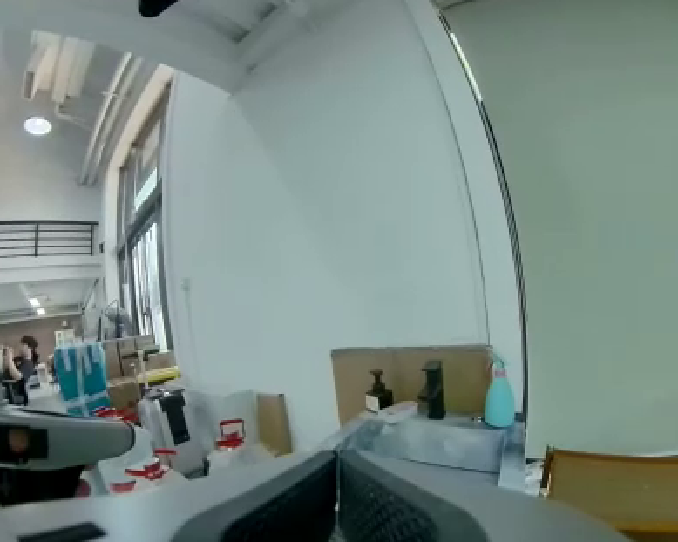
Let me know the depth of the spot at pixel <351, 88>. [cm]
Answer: Around 109.1 centimeters.
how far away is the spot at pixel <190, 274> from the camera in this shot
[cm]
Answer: Roughly 185.8 centimeters from the viewpoint.
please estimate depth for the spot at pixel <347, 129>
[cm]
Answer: About 108.3 centimeters from the camera.
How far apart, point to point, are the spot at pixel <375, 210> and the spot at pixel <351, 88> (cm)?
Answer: Roughly 60.0 centimeters in a straight line.
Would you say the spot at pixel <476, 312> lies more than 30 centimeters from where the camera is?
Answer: Yes.
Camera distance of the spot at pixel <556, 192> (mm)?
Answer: Around 742 millimeters.
